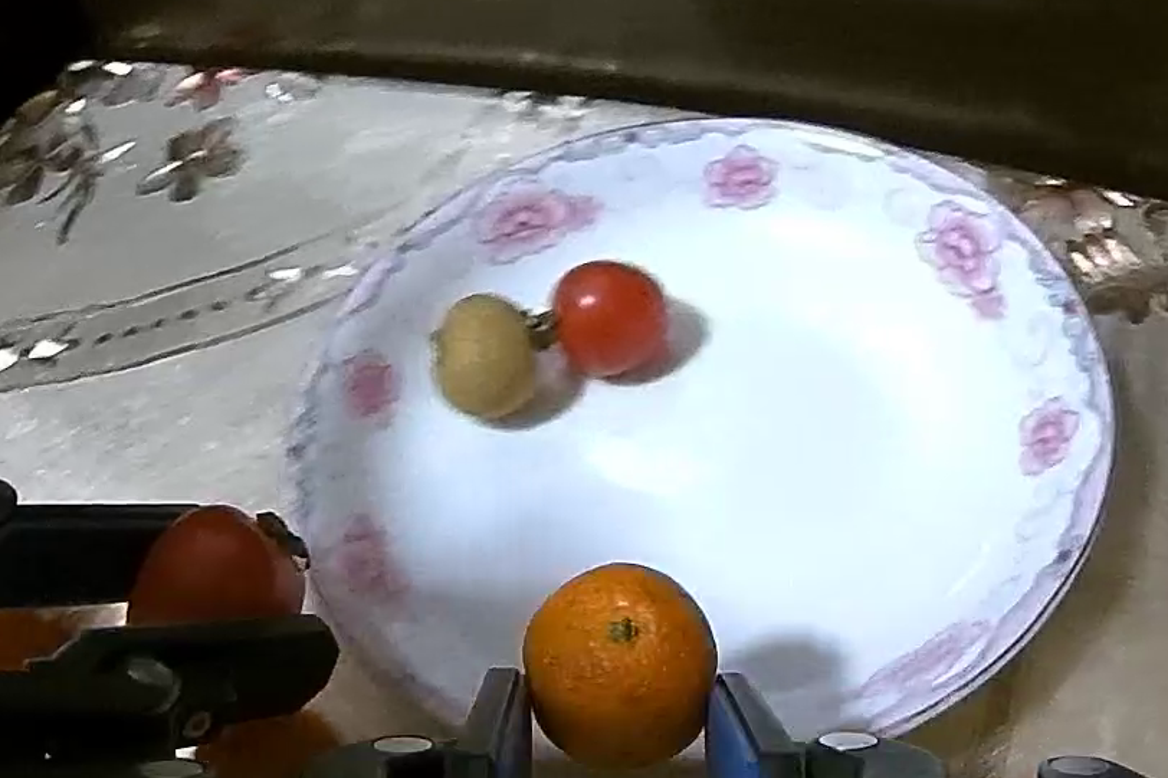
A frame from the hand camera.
The orange seen at column 619, row 682 is fixed. To meet it, should the yellowish-brown fruit seen at column 485, row 354 go farther from the camera or closer to the camera? Reply with one of those two words. Answer: closer
On the screen, to get to the orange seen at column 619, row 682, which vertical direction does the yellowish-brown fruit seen at column 485, row 354 need to take? Answer: down
The small red tomato seen at column 607, row 318 is the goal; which way does the orange seen at column 619, row 682 move relative to the camera: farther or closer? Answer: farther
In the image, to move the orange seen at column 619, row 682 to the small red tomato seen at column 607, row 318, is the direction down or up? Answer: up
So the gripper opens to 70 mm. Is the small red tomato seen at column 607, row 318 too wide for it? Answer: no
